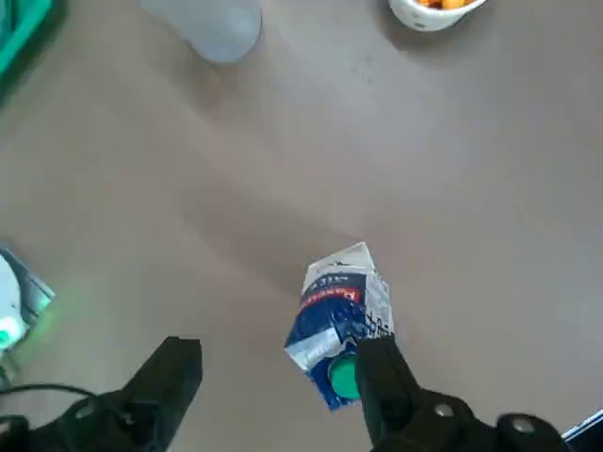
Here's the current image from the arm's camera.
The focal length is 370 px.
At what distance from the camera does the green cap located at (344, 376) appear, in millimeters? 260 mm
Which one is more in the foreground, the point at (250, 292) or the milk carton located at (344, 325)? the milk carton located at (344, 325)
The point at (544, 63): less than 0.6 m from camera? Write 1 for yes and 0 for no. 1
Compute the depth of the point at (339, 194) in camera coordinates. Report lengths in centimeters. 42.9 cm
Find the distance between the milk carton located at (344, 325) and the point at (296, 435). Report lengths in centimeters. 32.7 cm
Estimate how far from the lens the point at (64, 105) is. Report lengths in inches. 17.8 in
